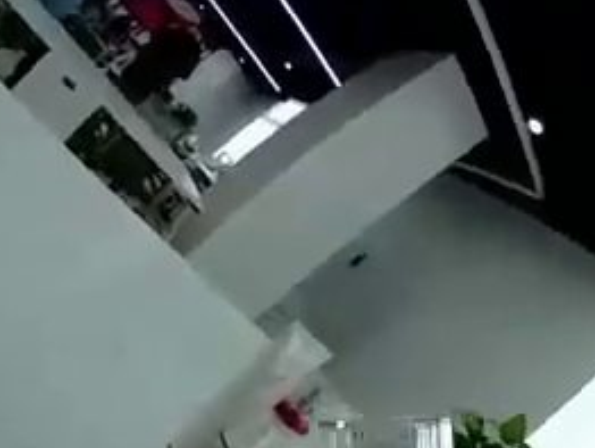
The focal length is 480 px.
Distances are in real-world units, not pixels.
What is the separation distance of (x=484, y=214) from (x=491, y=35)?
151.7 centimetres

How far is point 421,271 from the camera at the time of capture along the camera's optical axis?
11.369 ft

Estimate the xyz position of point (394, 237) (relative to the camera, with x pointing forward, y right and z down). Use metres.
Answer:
(3.853, 0.774, 0.103)

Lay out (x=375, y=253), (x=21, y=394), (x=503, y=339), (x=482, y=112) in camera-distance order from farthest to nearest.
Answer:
(x=375, y=253) > (x=482, y=112) > (x=503, y=339) > (x=21, y=394)

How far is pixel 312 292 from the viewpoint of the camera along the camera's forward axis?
12.734ft

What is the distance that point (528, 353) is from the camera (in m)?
2.578

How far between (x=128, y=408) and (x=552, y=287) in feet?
9.879

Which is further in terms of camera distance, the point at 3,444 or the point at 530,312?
the point at 530,312

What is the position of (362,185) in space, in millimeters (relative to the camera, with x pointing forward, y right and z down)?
(2998, 393, -246)

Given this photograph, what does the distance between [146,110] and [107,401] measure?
10.520 ft

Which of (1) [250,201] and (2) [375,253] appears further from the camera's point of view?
(2) [375,253]

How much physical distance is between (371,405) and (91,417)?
2778 mm

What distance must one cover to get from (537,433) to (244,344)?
2.050 meters

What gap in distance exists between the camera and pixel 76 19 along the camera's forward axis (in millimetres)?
3209

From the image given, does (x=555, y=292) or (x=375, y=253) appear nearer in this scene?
(x=555, y=292)

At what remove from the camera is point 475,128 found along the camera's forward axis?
10.169ft

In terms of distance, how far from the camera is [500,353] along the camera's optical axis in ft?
8.767

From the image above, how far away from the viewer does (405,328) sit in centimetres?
316.9

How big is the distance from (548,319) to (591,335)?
0.998ft

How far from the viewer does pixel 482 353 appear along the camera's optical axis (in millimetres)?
2735

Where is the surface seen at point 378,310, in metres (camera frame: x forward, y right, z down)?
(3.399, 0.582, 0.622)

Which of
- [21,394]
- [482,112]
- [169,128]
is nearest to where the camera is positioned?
[21,394]

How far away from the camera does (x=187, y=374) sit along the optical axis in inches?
24.26
